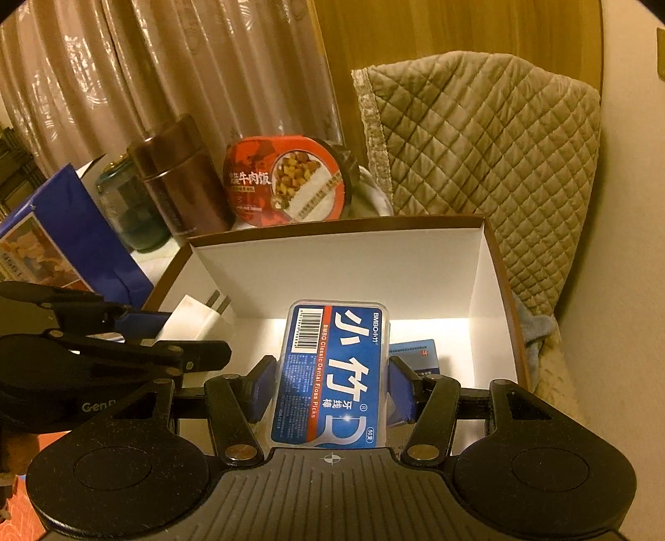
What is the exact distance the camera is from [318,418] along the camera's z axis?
0.388 feet

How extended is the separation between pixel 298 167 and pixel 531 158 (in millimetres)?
351

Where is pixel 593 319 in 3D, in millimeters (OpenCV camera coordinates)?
(579, 69, 506)

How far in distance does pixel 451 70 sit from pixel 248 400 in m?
0.437

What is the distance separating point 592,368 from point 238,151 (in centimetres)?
81.8

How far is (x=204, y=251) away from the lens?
25.6 cm

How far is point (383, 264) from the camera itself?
239mm

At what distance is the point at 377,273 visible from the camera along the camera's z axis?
0.807ft

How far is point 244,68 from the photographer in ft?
3.205

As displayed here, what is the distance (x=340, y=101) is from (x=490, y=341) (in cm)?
38.8

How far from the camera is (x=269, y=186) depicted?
1.296 ft

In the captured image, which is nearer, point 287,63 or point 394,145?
point 394,145

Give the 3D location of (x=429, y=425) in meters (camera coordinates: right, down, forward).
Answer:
(0.024, 0.033, 0.068)

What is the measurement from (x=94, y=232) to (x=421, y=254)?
0.357 meters

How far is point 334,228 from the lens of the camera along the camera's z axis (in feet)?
0.733

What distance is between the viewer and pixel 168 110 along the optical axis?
1068 mm

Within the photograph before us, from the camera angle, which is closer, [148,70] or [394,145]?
[394,145]

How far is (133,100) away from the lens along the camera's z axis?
0.987 meters

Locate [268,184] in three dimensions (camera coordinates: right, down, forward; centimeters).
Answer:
(-8.3, -13.7, 39.4)

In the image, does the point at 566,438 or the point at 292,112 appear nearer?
the point at 566,438

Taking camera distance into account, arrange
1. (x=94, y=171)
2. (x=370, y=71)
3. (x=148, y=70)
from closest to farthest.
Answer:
(x=370, y=71) → (x=94, y=171) → (x=148, y=70)

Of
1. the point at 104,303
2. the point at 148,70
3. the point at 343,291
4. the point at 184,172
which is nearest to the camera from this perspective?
the point at 104,303

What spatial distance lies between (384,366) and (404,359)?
93mm
